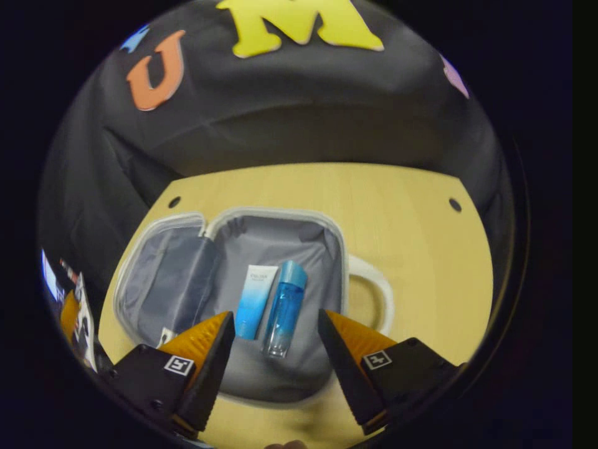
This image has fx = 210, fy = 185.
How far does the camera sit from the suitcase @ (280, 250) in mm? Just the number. 324
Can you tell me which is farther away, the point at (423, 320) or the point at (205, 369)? point at (423, 320)
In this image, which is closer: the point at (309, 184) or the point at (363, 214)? point at (363, 214)
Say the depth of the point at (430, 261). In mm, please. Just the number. 312
